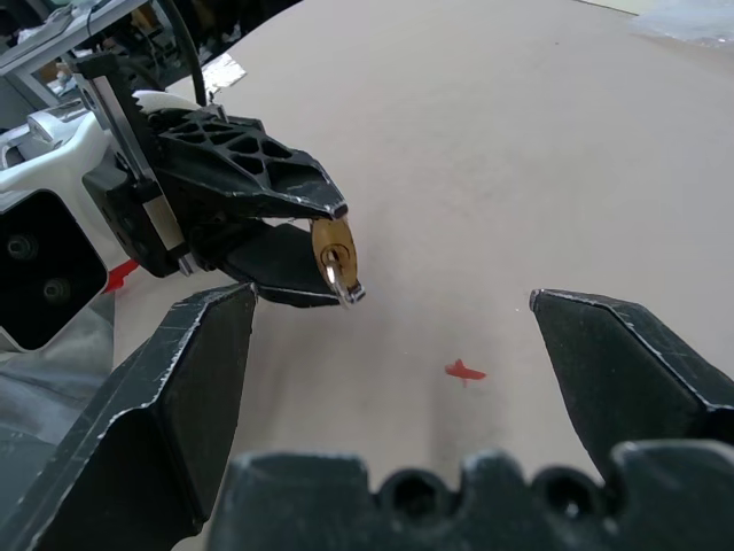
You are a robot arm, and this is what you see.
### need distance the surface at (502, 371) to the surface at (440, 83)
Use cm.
26.8

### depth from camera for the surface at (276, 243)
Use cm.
16.7

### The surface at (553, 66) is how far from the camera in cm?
32.5

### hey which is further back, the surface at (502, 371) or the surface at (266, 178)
surface at (502, 371)

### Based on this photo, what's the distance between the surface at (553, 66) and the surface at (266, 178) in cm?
28.7

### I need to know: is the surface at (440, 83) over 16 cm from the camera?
yes

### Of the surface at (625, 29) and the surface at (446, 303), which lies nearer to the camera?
surface at (446, 303)

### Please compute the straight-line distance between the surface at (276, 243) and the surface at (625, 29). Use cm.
31.5

